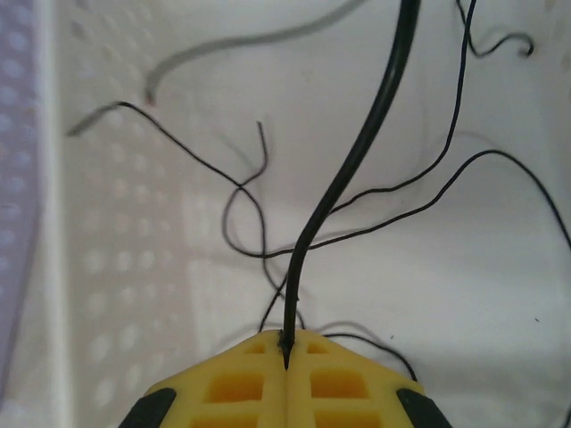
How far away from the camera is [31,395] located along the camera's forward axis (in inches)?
7.69

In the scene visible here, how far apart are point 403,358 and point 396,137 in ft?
0.353

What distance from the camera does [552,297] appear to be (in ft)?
0.526

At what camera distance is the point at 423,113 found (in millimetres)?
176

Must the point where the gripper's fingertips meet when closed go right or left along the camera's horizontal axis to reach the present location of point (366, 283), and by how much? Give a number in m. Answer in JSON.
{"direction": "right", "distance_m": 0.039}

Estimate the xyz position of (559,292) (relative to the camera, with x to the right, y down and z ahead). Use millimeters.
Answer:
(127, 34, 160)

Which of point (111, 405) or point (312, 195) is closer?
point (111, 405)

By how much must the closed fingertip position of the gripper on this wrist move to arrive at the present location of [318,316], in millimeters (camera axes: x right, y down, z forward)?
(15, 14, 80)

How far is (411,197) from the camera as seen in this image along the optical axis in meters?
0.173

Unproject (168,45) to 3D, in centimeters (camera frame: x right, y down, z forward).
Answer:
(-6.9, -10.1, 20.4)

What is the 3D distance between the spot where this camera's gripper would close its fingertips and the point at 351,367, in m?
0.026

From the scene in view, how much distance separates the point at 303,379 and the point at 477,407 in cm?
13.8

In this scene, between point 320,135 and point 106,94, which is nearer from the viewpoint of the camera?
point 106,94

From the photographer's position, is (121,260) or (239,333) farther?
(239,333)

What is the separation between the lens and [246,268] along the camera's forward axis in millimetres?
181

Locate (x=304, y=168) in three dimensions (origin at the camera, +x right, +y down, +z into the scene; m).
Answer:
(0.010, -0.026, 0.183)

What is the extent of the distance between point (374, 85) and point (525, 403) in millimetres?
168

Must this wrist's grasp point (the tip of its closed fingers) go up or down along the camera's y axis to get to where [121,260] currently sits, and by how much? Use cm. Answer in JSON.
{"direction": "up", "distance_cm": 1.8}

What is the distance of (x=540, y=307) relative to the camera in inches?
6.33

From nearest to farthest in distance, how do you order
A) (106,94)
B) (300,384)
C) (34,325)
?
(300,384) → (106,94) → (34,325)

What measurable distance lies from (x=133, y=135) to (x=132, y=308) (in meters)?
0.076

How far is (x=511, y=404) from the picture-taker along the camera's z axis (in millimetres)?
158

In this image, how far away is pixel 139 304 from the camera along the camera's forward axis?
143 millimetres

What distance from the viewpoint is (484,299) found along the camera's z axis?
0.538 ft

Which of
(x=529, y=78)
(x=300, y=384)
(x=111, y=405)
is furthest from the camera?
(x=529, y=78)

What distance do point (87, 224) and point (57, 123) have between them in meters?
0.035

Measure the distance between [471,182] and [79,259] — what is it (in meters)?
0.171
